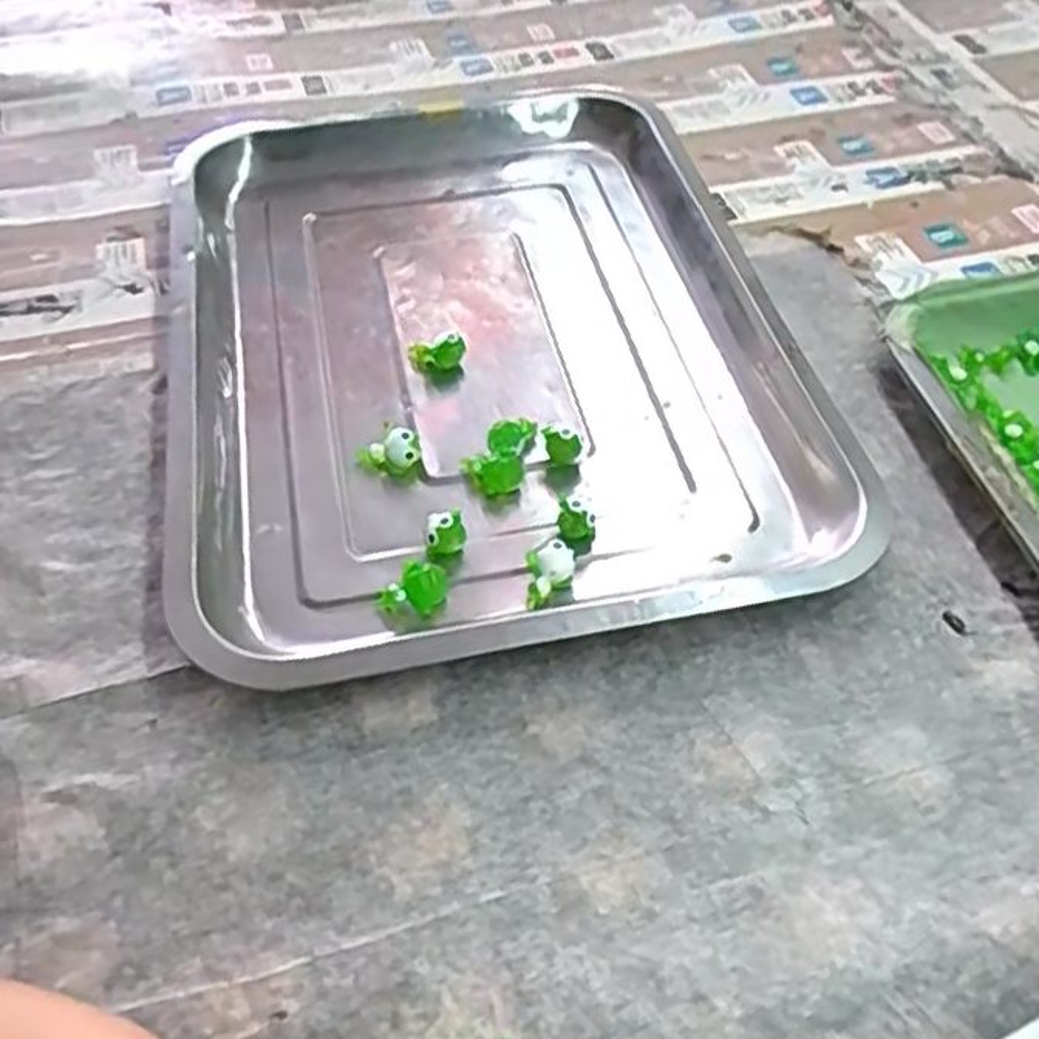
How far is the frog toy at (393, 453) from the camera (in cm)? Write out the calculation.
Edges: (356, 453), (421, 453)
True size ≈ 2.6 cm
Apparent size = 421 - 356 = 65 px
Focal length ≈ 950 px
Depth = focal length * true size / apparent size = 950 * 2.6 / 65 = 38.0 cm
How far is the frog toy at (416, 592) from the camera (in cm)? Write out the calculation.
Edges: (378, 594), (447, 594)
True size ≈ 2.5 cm
Apparent size = 447 - 378 = 69 px
Depth = focal length * true size / apparent size = 950 * 2.5 / 69 = 34.4 cm
